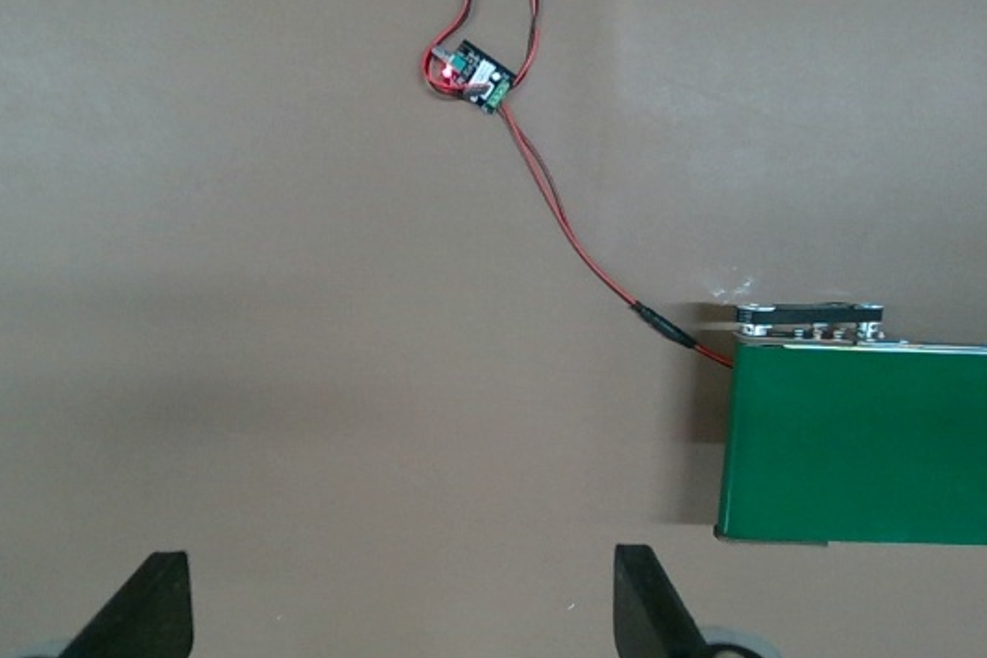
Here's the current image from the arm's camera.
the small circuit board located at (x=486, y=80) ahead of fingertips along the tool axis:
40 cm
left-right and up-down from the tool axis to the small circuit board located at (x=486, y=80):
right: 4 cm, up: 19 cm
